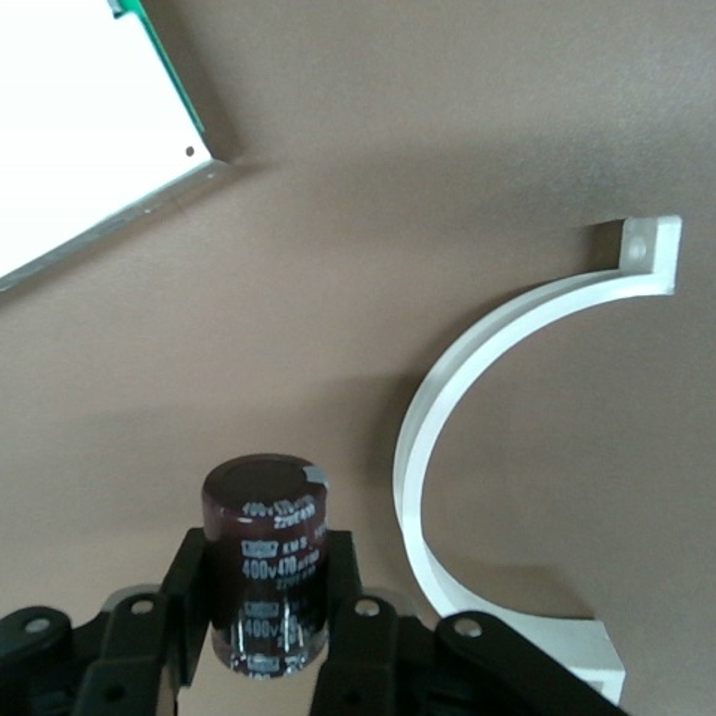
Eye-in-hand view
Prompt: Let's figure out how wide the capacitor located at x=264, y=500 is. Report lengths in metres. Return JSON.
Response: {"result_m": 0.026}

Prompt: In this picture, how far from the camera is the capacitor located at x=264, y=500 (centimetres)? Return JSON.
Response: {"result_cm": 12.8}

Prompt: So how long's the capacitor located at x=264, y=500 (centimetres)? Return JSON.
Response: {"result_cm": 5.1}

